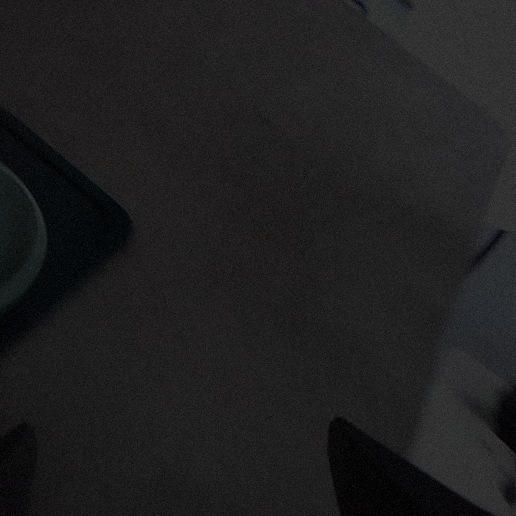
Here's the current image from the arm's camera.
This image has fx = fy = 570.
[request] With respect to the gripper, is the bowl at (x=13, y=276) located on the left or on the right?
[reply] left
